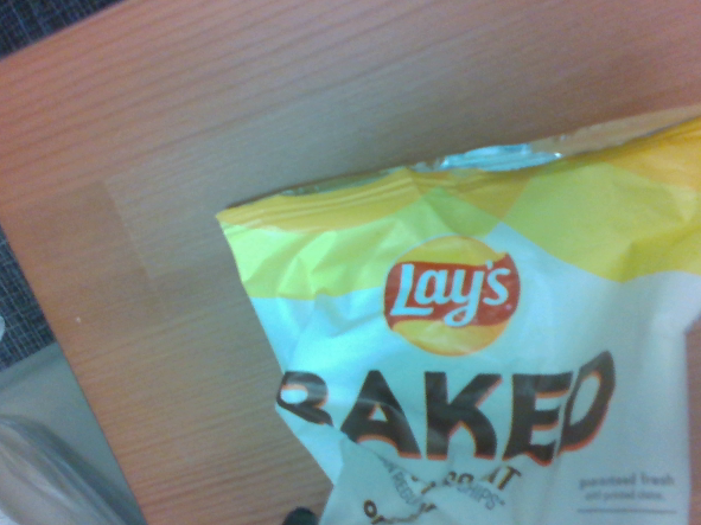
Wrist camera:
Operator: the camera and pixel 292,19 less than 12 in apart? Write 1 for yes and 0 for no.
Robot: 1
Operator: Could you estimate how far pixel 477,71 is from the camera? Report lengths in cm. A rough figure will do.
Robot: 16
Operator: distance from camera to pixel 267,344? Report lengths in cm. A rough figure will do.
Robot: 19
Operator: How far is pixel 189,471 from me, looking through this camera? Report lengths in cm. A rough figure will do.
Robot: 20
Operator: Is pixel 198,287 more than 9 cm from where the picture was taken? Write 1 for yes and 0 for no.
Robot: 1
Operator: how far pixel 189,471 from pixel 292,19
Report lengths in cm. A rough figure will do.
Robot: 12
